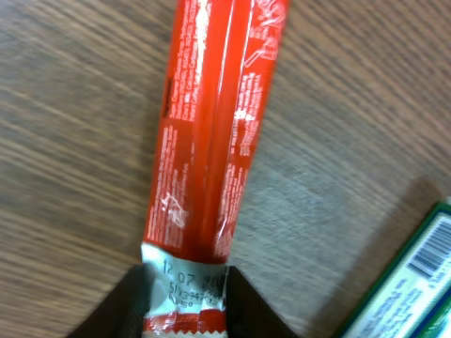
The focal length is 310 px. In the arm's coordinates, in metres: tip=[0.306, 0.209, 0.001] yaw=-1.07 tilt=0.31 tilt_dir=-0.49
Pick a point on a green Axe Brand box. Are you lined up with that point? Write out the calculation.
Green Axe Brand box: pixel (425, 301)
Spot straight below the gripper: (184, 279)
Gap right in the picture ≈ 0.092 m
Gap up in the picture ≈ -0.020 m
Picture right, in the arm's axes = (cos(yaw), sin(yaw)) = (cos(-1.07), sin(-1.07)) = (0.480, -0.877)
Picture up, in the arm's axes = (-sin(yaw), cos(yaw)) = (0.877, 0.480)
Move = gap right * picture right + gap up * picture up = 0.092 * (0.480, -0.877) + (-0.020) * (0.877, 0.480) = (0.027, -0.090) m
Target = tip + move = (0.306, 0.209) + (0.027, -0.090) = (0.333, 0.119) m
Length of the move = sqrt(0.027^2 + (-0.090)^2) = 0.094 m
Lined up (within 0.02 m)? 0.094 >= 0.02, so no
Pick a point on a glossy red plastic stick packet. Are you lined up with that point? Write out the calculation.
Glossy red plastic stick packet: pixel (226, 37)
Spot straight below the gripper: (184, 279)
Gap right in the picture ≈ 0.009 m
Gap up in the picture ≈ 0.070 m
Picture right, in the arm's axes = (cos(yaw), sin(yaw)) = (cos(-1.07), sin(-1.07)) = (0.480, -0.877)
Picture up, in the arm's axes = (-sin(yaw), cos(yaw)) = (0.877, 0.480)
Move = gap right * picture right + gap up * picture up = 0.009 * (0.480, -0.877) + 0.070 * (0.877, 0.480) = (0.066, 0.026) m
Target = tip + move = (0.306, 0.209) + (0.066, 0.026) = (0.372, 0.235) m
Length of the move = sqrt(0.066^2 + 0.026^2) = 0.071 m
Lined up (within 0.02 m)? 0.071 >= 0.02, so no
